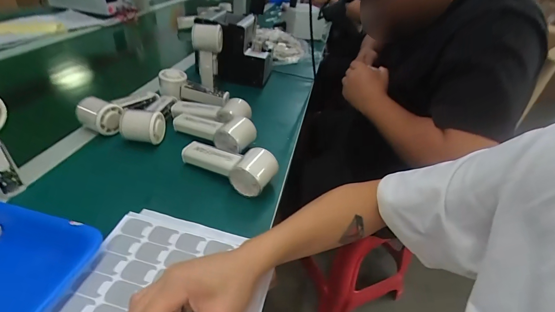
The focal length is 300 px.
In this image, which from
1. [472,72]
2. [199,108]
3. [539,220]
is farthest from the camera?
[199,108]

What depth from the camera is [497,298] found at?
0.274 metres

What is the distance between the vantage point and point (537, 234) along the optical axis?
23.6 centimetres

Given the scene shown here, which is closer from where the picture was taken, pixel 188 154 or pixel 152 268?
pixel 152 268

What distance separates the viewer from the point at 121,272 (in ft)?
1.081

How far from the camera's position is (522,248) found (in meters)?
0.250

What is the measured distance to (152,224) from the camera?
387 millimetres

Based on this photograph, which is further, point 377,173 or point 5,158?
point 377,173

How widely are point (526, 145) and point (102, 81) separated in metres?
1.750

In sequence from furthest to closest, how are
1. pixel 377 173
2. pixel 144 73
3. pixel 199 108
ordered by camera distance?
1. pixel 144 73
2. pixel 377 173
3. pixel 199 108

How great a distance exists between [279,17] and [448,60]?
1202 millimetres

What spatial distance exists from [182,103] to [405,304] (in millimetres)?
1024

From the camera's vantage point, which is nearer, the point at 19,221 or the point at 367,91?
the point at 19,221

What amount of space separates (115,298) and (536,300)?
37.8cm

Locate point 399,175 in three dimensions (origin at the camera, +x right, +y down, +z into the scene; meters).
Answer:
(0.164, 0.026, 0.397)

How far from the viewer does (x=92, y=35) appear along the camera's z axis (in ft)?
4.005

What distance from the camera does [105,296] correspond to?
0.308 metres

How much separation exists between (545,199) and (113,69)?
1.652 metres

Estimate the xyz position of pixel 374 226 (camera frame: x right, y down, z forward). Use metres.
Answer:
(0.129, 0.093, 0.392)

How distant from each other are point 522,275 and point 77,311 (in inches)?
16.11

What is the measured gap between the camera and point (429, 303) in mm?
1058

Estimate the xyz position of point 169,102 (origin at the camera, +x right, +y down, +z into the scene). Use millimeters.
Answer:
(-220, -109, 606)

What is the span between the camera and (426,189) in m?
0.332
